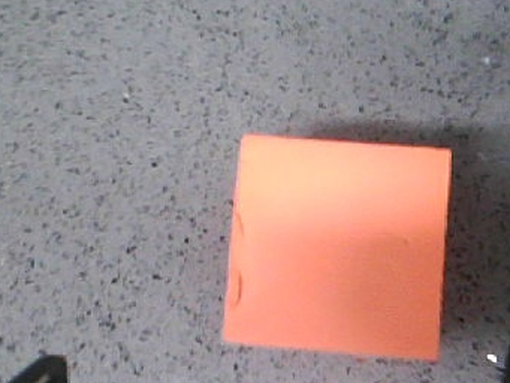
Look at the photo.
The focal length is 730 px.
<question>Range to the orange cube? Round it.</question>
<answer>approx. 21cm</answer>
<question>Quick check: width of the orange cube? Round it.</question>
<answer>approx. 6cm</answer>
